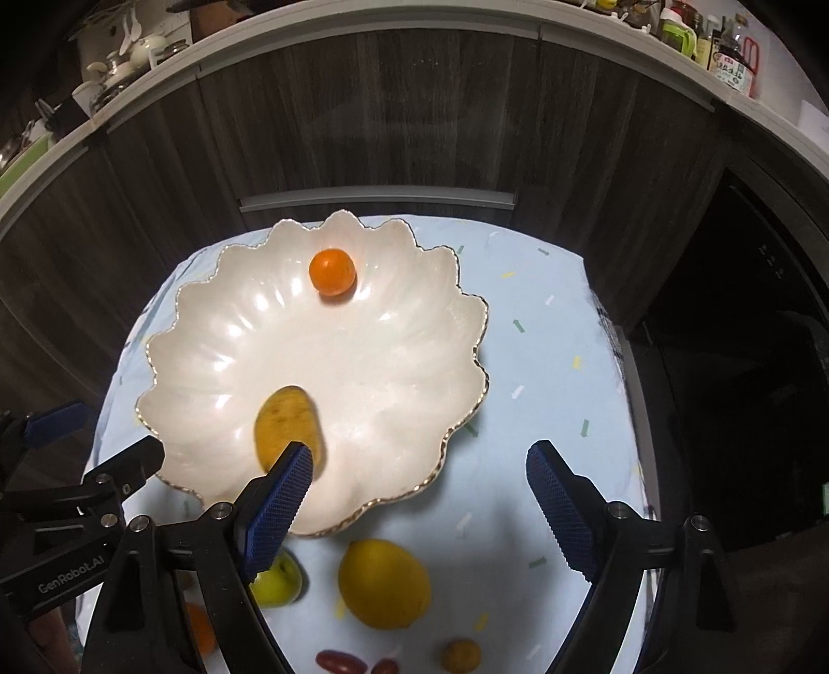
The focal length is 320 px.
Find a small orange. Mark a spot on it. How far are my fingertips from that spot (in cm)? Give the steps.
Where the fingertips would meet: at (422, 446), depth ≈ 12.9 cm
Small orange: at (332, 272), depth ≈ 27.4 cm
Forward = object depth - fingertip depth = 27.4 - 12.9 = 14.5 cm
Right of the fingertips ≈ -8.0 cm
Down from the fingertips ≈ -11.3 cm
Straight-line distance = √(forward² + right² + down²) = √(14.5² + (-8.0)² + (-11.3)²) = 20.0 cm
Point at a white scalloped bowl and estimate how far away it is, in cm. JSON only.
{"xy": [392, 375], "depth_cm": 26.3}
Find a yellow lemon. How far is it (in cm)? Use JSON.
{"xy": [384, 586], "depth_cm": 14.0}
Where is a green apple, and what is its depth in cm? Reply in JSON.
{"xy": [277, 586], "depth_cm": 14.6}
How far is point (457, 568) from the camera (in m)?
0.18
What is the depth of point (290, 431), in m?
0.20
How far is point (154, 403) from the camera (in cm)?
19.1
